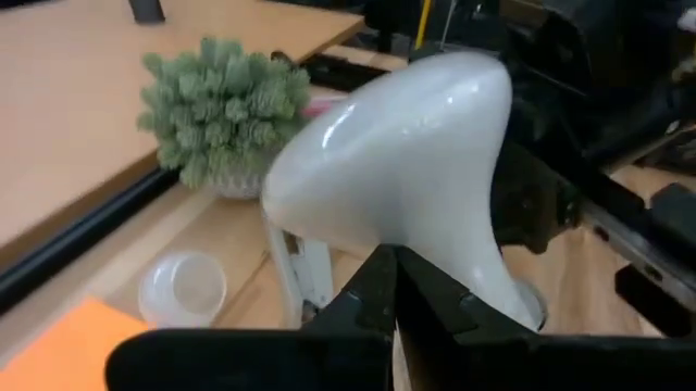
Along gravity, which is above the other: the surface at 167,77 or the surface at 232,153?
the surface at 167,77

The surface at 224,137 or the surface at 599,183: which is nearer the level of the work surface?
the surface at 224,137

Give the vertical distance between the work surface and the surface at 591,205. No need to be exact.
approximately 152 millimeters

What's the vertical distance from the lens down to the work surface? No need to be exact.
approximately 243 millimeters

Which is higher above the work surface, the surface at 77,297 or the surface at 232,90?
the surface at 232,90

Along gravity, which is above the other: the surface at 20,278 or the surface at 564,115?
the surface at 564,115

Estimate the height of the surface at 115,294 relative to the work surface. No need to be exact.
approximately 0 millimeters

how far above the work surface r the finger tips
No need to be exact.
approximately 157 millimeters

